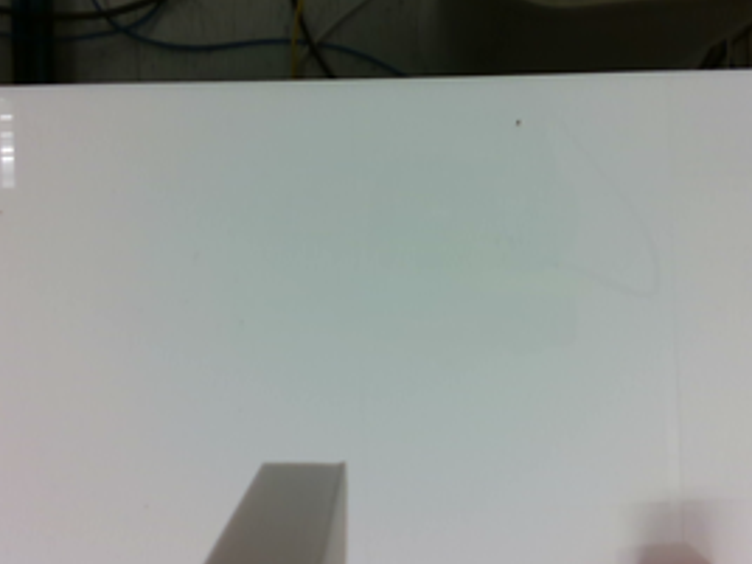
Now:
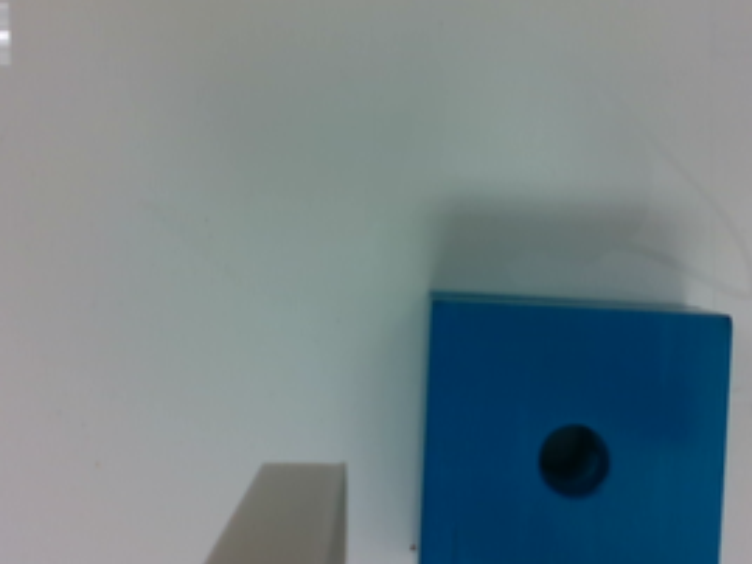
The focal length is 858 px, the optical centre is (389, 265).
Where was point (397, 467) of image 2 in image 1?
out of view
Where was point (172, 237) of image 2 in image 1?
out of view
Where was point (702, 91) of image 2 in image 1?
out of view
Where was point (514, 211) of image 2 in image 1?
out of view
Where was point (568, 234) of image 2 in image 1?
out of view
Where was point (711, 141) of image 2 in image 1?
out of view
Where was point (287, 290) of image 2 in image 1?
out of view
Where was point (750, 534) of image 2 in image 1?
out of view
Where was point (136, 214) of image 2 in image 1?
out of view
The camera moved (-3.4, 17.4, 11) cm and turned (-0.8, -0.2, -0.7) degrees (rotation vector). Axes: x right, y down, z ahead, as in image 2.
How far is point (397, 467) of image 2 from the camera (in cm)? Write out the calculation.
Match in image 1: out of view, so can't triangulate
Estimated depth: about 24.5 cm
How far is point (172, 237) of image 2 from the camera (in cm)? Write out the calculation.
Match in image 1: out of view, so can't triangulate
Estimated depth: about 24.3 cm
